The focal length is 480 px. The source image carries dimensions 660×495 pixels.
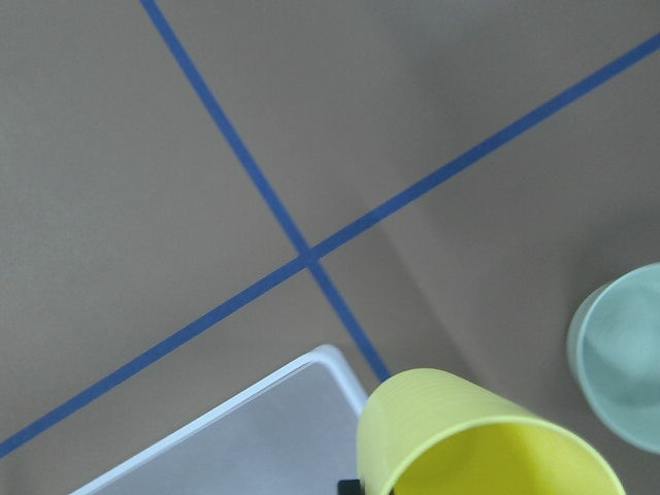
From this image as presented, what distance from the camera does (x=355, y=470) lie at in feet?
1.13

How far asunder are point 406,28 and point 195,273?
0.24 meters

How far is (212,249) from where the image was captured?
360 mm

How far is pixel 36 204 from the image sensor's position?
1.219 feet

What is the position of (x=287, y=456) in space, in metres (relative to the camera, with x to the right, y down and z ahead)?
(-0.032, 0.150, 0.350)

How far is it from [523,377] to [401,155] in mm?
182

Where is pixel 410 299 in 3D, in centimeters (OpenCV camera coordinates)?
(5.8, 3.6, 34.8)

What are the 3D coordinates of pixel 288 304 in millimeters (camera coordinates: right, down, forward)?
(-31, 40, 355)

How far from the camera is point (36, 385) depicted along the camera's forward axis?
367mm

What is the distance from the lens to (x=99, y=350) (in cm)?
36.4

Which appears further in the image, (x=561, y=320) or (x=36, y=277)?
(x=36, y=277)

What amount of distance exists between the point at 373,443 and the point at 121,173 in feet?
0.97

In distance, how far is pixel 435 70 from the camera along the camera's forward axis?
1.159 feet

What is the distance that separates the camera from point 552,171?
34.4 centimetres

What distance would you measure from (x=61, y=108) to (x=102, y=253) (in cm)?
11.8

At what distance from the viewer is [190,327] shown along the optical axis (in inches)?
14.15

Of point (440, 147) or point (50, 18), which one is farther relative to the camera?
point (50, 18)

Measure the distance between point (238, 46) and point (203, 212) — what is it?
0.13 meters

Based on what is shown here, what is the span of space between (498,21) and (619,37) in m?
0.09

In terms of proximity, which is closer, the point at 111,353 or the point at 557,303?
the point at 557,303

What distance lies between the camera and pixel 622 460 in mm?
335
